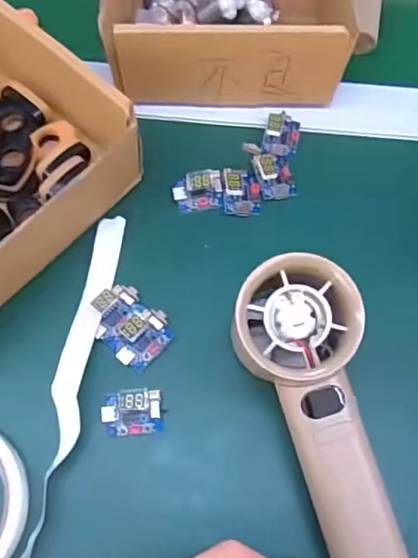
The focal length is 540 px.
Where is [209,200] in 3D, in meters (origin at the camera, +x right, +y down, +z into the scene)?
(0.000, -0.047, 0.331)

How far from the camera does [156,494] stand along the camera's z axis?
270mm

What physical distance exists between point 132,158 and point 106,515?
192 millimetres

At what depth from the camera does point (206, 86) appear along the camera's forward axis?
344mm

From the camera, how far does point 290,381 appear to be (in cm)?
24.7

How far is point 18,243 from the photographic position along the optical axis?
0.269m

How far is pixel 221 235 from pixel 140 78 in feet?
0.349

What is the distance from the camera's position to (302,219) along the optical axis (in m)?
0.331

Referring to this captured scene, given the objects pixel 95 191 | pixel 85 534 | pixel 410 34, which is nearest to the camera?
pixel 85 534

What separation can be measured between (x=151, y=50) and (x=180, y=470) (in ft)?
0.773

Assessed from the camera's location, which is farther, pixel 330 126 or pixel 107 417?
pixel 330 126

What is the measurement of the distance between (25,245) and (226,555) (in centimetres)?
17.3

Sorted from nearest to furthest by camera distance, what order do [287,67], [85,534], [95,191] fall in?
[85,534], [95,191], [287,67]

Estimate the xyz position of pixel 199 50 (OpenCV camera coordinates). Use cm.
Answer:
(-0.6, -13.3, 32.6)

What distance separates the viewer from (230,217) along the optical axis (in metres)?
0.330

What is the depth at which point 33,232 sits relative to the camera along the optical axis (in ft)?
0.901

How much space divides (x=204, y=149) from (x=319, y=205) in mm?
80

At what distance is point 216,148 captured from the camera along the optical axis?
34.9 centimetres

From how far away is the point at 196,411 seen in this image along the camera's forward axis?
283 millimetres

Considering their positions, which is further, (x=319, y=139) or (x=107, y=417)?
(x=319, y=139)

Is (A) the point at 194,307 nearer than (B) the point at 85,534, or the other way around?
(B) the point at 85,534

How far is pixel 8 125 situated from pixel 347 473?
0.920ft

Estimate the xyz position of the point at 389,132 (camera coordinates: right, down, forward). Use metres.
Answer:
(0.117, -0.095, 0.359)
